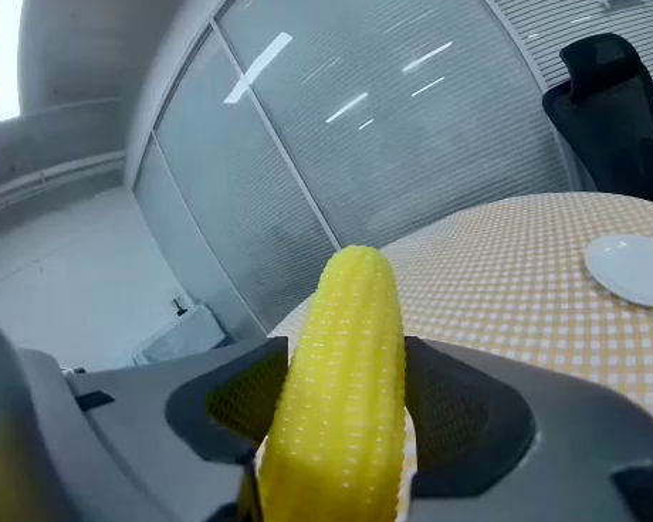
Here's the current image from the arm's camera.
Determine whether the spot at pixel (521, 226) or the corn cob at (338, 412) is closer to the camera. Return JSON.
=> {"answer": "corn cob at (338, 412)"}
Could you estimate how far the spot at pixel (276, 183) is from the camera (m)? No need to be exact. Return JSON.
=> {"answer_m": 1.08}
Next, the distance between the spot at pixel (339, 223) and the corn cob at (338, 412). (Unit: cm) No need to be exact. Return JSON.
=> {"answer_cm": 99}
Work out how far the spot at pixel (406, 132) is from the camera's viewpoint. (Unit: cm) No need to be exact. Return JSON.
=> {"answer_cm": 70}
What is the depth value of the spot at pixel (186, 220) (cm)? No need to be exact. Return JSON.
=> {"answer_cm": 163}
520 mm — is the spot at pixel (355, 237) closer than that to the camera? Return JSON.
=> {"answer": false}
